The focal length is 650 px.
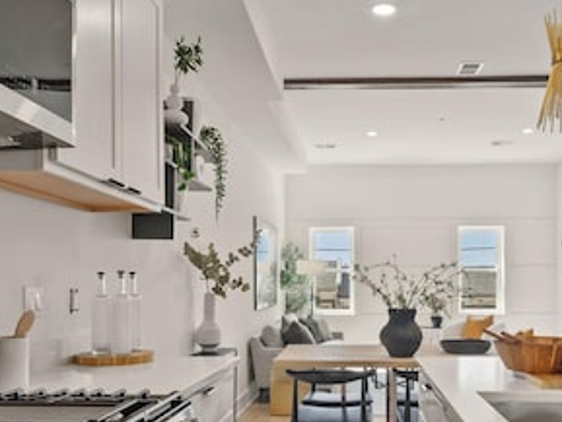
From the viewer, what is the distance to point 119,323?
2.53 meters

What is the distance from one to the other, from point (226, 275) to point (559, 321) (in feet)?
19.5

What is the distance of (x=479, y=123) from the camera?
6598 mm

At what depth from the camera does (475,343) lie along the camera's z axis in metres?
3.38

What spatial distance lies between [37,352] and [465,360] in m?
1.64

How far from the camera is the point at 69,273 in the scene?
8.33ft

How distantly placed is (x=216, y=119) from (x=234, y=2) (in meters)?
2.02

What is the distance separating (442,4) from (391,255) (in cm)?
533

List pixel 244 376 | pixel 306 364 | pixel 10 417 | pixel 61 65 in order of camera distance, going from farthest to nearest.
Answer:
pixel 244 376 > pixel 306 364 > pixel 61 65 > pixel 10 417

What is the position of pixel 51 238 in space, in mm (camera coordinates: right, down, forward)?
(-804, 106, 2411)

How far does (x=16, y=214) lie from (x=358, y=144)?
5.79 m

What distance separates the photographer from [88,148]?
1961mm

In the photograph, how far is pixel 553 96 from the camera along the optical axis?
6.87 ft

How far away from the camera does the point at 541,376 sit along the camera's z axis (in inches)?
73.5

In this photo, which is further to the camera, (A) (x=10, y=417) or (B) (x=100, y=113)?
(B) (x=100, y=113)

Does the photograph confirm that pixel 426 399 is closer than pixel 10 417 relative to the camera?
No

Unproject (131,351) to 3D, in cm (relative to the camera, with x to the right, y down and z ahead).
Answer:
(-58, 55, 257)

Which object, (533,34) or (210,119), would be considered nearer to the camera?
(533,34)

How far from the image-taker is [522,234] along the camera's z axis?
28.6 ft

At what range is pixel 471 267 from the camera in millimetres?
8778

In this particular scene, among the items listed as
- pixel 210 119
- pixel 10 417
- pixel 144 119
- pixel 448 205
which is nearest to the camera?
pixel 10 417

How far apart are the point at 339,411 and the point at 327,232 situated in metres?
5.61

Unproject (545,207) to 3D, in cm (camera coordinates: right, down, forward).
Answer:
(361, -5, 868)
